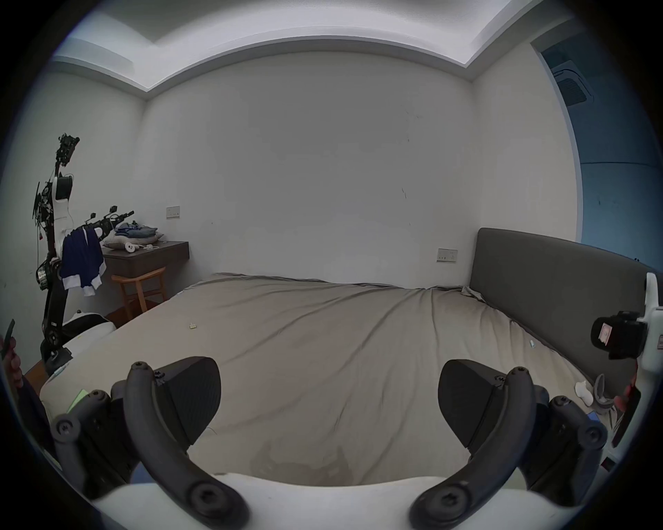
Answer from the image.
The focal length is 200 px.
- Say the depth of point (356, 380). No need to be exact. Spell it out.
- fifty centimetres
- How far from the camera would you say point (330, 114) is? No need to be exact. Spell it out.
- one hundred eight centimetres
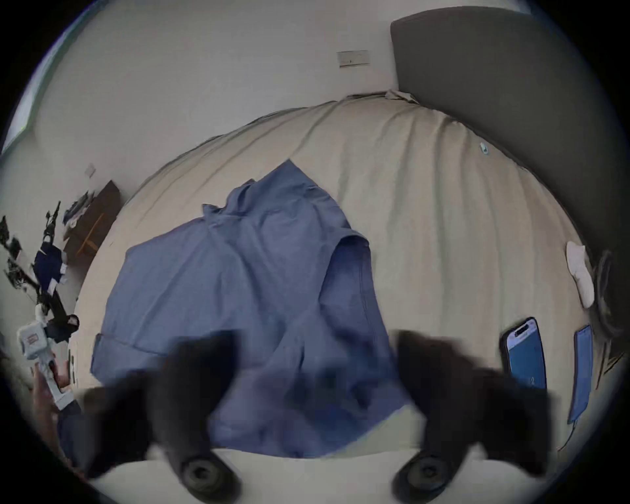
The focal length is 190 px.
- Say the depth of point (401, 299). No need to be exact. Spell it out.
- nineteen centimetres
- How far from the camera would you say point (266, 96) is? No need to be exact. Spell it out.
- eighty centimetres
